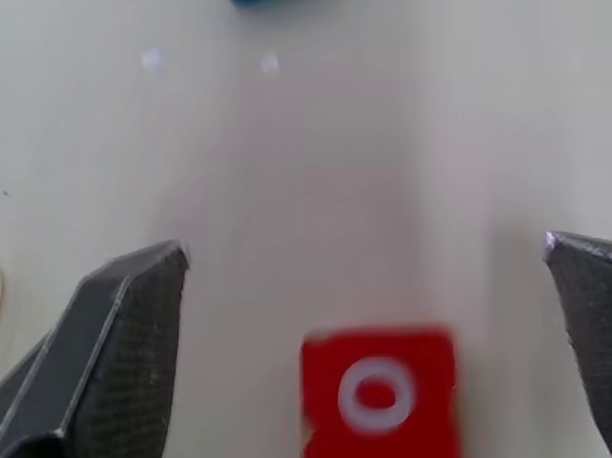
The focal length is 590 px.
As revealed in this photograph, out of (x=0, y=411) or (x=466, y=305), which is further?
(x=466, y=305)

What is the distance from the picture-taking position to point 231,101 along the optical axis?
153 millimetres

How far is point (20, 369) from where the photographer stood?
0.064 meters

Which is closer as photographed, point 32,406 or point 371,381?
point 32,406

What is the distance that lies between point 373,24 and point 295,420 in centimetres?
9.7

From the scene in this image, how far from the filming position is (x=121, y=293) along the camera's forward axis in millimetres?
73

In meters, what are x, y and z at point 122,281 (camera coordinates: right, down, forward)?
(-0.024, 0.007, 0.076)

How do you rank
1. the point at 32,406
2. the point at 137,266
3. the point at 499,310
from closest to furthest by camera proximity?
the point at 32,406
the point at 137,266
the point at 499,310

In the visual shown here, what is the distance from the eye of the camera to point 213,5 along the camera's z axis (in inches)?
6.39

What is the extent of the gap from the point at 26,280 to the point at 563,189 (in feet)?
0.429

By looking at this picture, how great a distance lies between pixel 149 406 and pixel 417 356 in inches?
2.14

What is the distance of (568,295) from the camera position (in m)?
0.094

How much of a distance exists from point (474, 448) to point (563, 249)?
4.3cm

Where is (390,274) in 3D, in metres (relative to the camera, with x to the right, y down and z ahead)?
(0.018, 0.010, 0.128)

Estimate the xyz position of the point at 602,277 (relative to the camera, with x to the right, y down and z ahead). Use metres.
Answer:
(0.042, 0.007, 0.083)

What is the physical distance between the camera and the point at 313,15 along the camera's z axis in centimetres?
15.4

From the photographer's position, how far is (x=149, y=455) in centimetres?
7.5

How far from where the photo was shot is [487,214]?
128 mm

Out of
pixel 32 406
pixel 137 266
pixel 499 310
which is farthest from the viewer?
pixel 499 310

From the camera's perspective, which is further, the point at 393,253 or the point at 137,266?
the point at 393,253

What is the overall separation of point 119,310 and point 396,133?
0.088 metres

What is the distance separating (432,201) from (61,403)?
0.307 feet

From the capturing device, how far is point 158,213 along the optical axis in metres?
0.147
